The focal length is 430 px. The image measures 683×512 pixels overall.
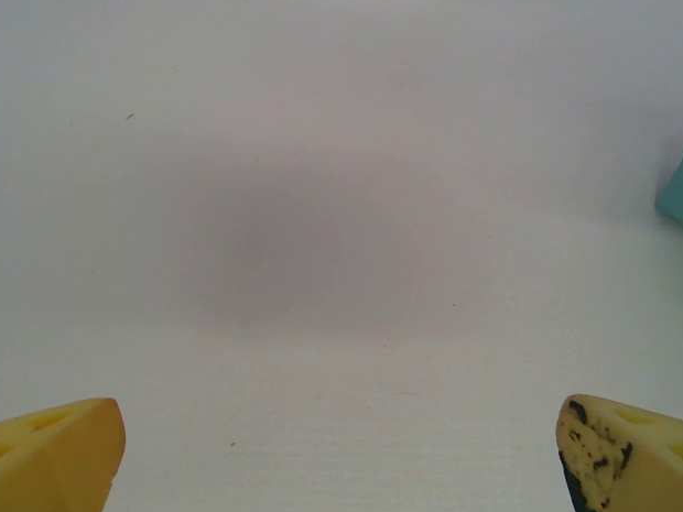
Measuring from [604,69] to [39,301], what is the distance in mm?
356

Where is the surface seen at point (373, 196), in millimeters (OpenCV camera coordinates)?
(18, -33, 238)

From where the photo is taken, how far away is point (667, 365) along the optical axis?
0.775 feet

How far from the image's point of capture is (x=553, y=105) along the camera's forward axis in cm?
27.0

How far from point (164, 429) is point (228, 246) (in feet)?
0.300

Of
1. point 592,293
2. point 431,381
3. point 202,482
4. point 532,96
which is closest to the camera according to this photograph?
point 202,482

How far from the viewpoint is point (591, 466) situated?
0.276 feet

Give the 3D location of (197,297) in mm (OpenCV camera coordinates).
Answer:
(-71, 21, 212)

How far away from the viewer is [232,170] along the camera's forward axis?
9.09 inches

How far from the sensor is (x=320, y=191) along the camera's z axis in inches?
9.23

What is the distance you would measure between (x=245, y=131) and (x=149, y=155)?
52 mm

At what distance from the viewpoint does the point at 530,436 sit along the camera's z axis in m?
0.216

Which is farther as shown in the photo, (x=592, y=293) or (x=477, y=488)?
(x=592, y=293)

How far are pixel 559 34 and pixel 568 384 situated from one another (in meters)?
0.223

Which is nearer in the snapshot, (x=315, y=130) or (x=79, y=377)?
(x=79, y=377)

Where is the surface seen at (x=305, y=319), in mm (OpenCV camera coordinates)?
(-18, 32, 216)

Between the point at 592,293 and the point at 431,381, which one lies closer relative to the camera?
the point at 431,381

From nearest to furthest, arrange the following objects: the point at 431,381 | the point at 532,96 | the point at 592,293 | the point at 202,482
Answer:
1. the point at 202,482
2. the point at 431,381
3. the point at 592,293
4. the point at 532,96

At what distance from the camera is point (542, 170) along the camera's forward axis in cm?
25.7

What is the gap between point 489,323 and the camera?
229 mm

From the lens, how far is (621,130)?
27.2 centimetres

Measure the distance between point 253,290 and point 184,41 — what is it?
151 millimetres

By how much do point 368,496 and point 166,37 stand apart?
267mm
